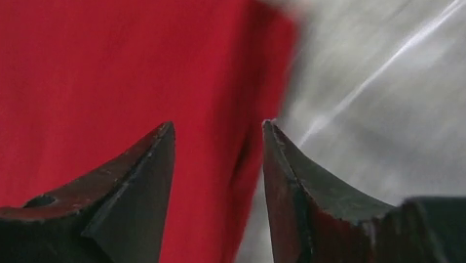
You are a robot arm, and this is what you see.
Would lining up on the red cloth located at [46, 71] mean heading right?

no

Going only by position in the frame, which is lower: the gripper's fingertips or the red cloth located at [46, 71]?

the gripper's fingertips

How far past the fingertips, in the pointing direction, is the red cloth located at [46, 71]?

73 mm

